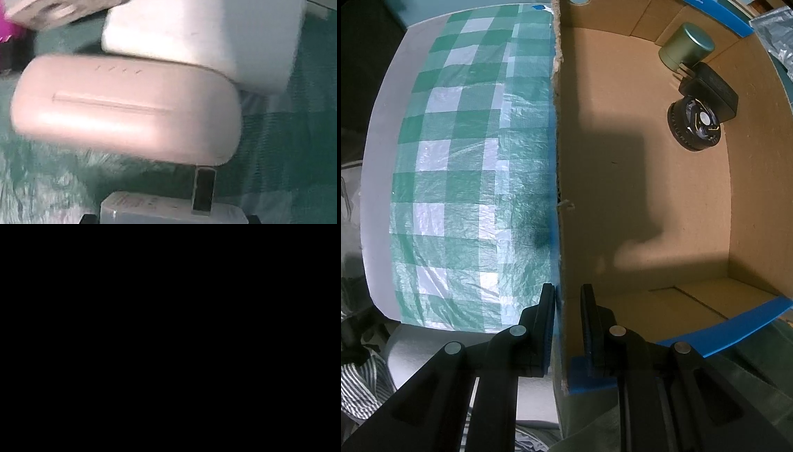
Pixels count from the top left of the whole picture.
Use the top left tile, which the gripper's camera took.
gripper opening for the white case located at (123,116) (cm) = 2.6
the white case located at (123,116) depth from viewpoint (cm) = 8.4
